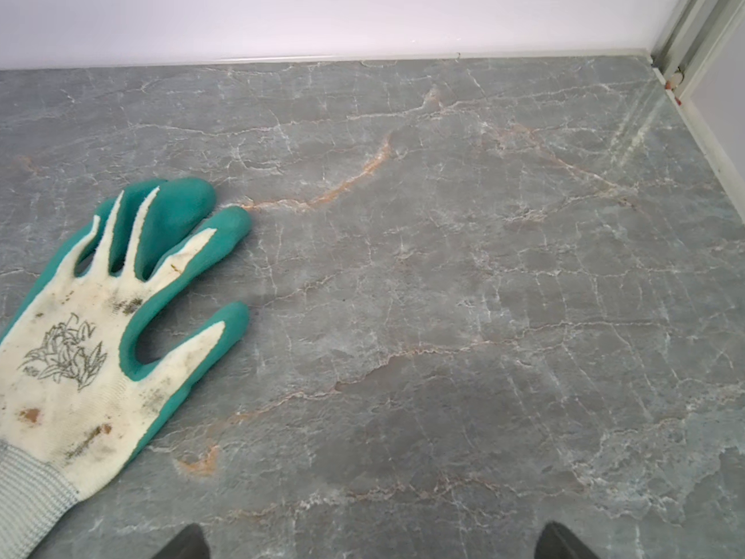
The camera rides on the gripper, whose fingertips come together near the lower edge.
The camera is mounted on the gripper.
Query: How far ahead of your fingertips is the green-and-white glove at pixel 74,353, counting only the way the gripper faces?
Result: around 95 millimeters
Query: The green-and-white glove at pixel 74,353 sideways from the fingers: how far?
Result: left by 142 millimeters
